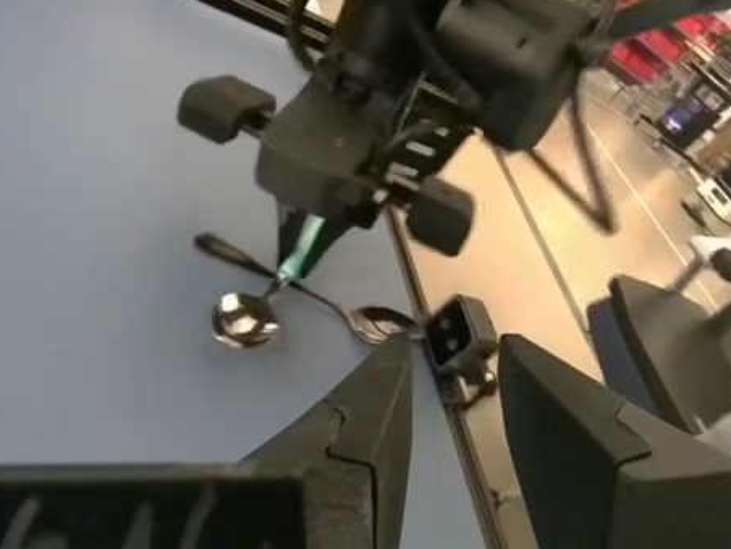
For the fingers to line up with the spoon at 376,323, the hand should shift 3.6 cm left.
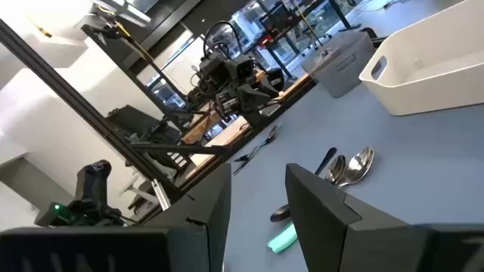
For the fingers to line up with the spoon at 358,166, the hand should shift 14.6 cm right.
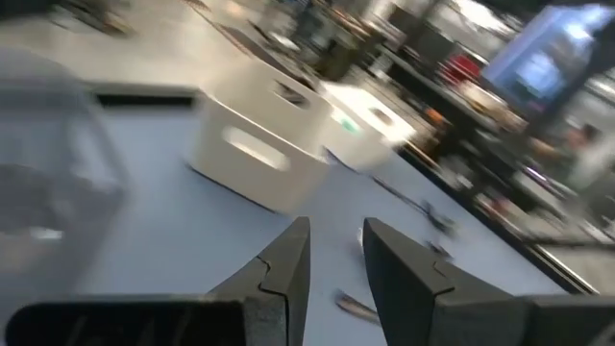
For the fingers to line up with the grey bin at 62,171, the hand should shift 20.1 cm left.
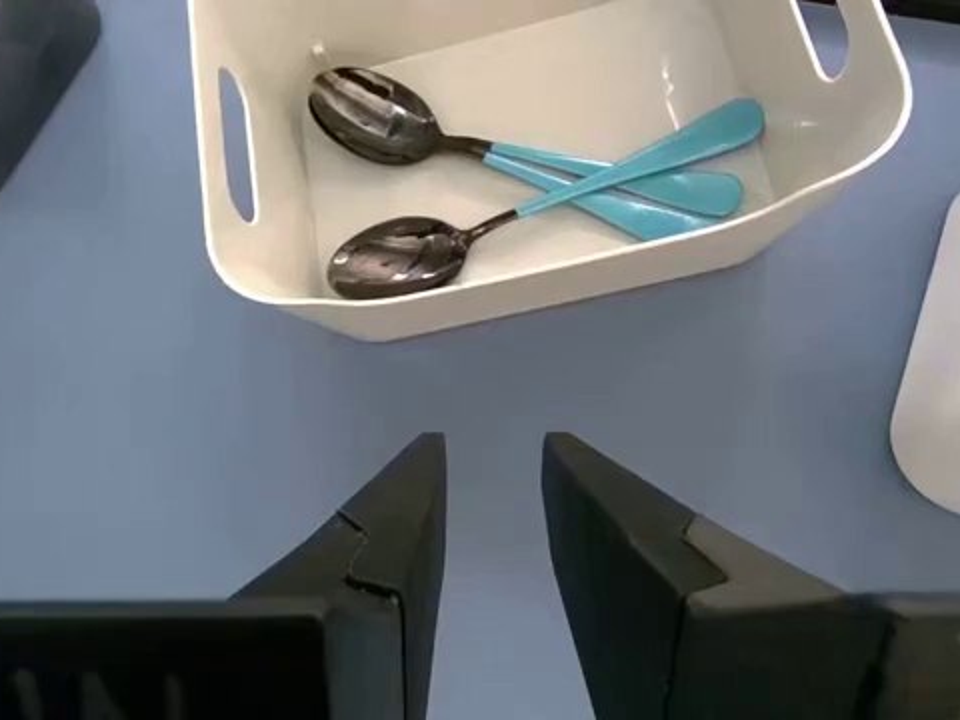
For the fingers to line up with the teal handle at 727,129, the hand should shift 9.4 cm right.
